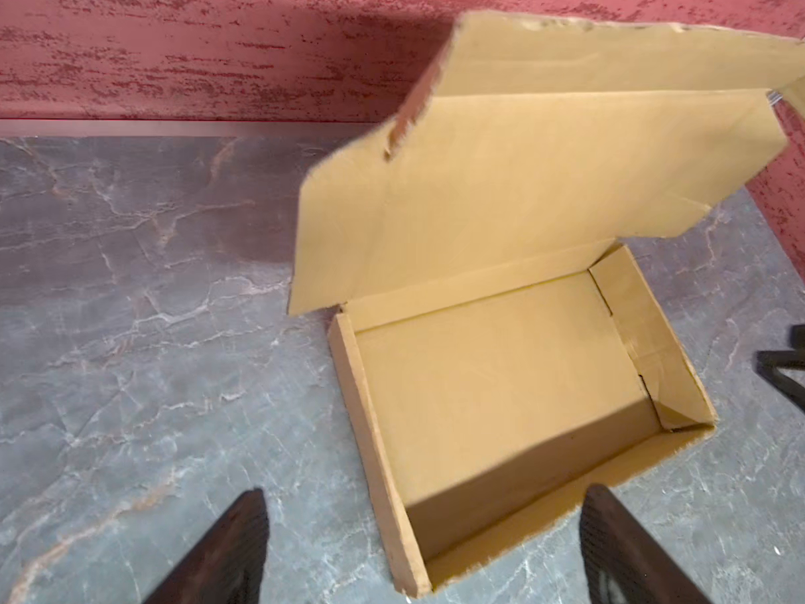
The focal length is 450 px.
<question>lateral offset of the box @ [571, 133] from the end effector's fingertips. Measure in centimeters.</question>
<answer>It's 7.8 cm right.</answer>
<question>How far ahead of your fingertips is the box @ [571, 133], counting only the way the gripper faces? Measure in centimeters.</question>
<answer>17.5 cm in the pointing direction.</answer>
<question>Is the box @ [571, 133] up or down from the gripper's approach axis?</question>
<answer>Move the gripper up.</answer>
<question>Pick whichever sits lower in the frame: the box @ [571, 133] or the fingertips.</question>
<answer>The fingertips are lower in the frame.</answer>
